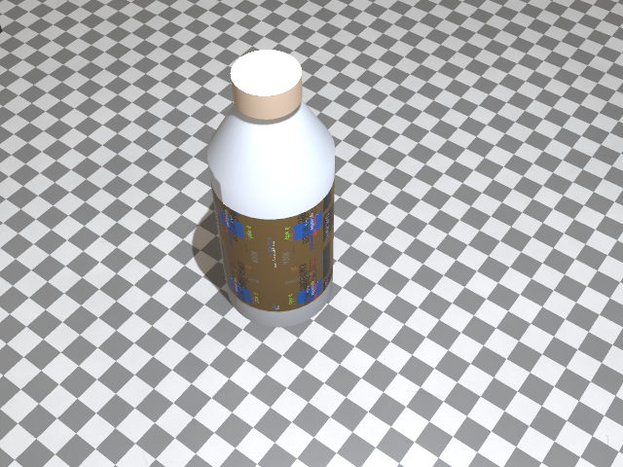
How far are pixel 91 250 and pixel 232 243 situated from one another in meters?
0.118

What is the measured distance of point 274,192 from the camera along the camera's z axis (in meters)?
0.364

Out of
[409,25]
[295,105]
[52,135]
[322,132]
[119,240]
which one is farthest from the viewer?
[409,25]

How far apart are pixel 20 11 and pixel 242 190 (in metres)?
0.356

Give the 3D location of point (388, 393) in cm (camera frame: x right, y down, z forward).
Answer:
(3.9, 8.1, 42.0)

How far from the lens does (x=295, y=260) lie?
1.321 ft

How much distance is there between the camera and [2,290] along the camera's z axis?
0.463 m

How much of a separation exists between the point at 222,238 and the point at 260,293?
3.5cm

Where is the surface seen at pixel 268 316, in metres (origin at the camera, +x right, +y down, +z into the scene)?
(-0.023, 0.044, 0.438)

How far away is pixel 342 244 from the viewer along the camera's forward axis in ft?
1.579

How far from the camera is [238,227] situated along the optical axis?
38.7 cm

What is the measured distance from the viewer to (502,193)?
506 mm

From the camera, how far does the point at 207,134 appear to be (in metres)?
0.540

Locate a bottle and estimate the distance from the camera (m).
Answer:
(274, 194), 0.364 m

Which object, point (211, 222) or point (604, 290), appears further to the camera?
point (211, 222)

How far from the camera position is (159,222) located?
1.618ft

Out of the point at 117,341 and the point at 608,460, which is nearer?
the point at 608,460

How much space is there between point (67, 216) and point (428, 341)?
227mm
